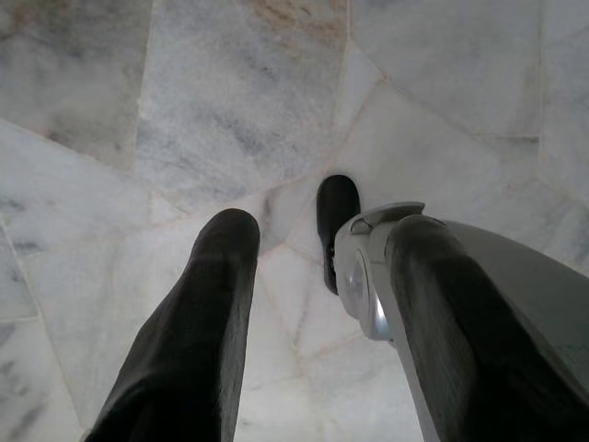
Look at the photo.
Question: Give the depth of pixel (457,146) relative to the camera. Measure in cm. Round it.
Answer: The depth is 62cm.

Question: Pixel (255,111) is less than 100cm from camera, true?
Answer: Yes.

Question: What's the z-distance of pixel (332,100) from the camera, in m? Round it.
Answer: Somewhere near 0.61m.

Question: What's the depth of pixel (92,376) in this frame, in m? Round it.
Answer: Around 0.67m.

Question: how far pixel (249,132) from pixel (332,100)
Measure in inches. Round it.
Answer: Roughly 6in.

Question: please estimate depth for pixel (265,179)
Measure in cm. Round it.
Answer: Pixel (265,179) sits about 62cm away.

